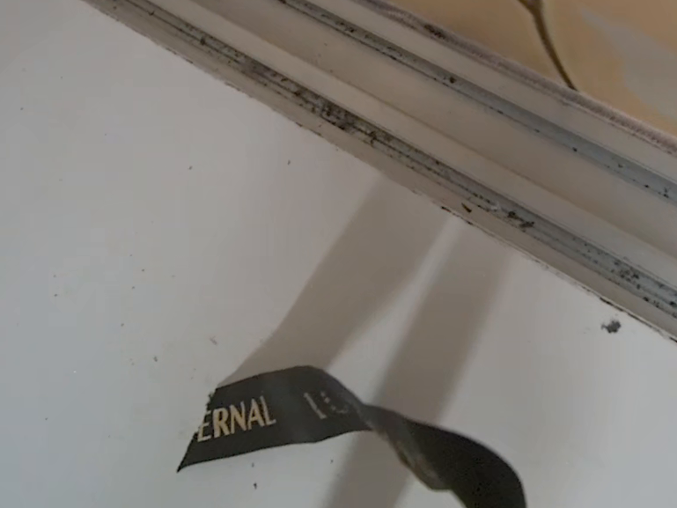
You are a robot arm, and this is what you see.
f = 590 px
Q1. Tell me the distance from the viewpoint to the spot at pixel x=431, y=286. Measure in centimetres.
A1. 21.9 centimetres

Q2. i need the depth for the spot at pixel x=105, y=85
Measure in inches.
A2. 12.2 inches

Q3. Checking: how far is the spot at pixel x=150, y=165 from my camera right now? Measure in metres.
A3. 0.291 metres

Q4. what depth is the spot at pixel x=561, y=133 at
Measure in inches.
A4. 9.7 inches

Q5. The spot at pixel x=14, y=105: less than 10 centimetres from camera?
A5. No

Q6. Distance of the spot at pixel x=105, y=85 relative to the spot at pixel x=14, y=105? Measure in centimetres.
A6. 5.2 centimetres

